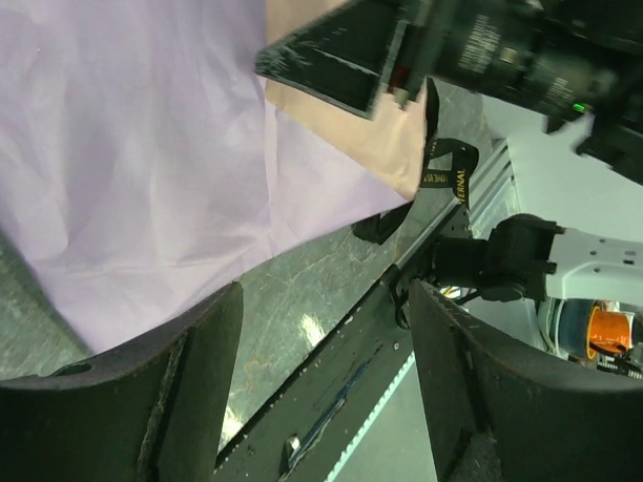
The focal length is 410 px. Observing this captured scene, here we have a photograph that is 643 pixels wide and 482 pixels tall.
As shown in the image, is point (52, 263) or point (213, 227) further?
point (213, 227)

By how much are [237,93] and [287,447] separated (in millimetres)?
306

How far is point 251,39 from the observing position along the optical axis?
31.9 cm

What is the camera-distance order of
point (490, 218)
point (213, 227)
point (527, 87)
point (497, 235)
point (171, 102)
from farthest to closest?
1. point (490, 218)
2. point (497, 235)
3. point (213, 227)
4. point (171, 102)
5. point (527, 87)

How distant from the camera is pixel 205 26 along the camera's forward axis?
0.966 feet

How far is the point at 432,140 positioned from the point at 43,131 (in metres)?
0.41

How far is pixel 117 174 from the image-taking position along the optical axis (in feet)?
0.85

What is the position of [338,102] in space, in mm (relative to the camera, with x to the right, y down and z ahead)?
(10, -81, 239)

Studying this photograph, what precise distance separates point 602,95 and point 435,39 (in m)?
0.10

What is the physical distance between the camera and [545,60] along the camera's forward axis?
9.09 inches

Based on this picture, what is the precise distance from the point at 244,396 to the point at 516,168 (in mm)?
623

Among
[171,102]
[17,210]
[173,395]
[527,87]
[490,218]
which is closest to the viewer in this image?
[173,395]

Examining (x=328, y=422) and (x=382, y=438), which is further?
(x=382, y=438)

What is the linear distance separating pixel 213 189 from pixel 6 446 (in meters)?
0.27

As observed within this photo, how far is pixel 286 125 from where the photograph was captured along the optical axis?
13.67 inches

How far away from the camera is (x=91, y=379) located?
66 millimetres

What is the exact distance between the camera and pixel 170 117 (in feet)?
0.92

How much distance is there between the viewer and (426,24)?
220 mm

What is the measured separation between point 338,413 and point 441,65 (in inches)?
13.06

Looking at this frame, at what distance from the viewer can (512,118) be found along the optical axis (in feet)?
2.23

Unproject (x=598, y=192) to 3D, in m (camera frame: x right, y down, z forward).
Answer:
(0.459, -0.080, 0.666)

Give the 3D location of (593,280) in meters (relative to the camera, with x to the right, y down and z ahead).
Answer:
(0.264, 0.039, 0.392)
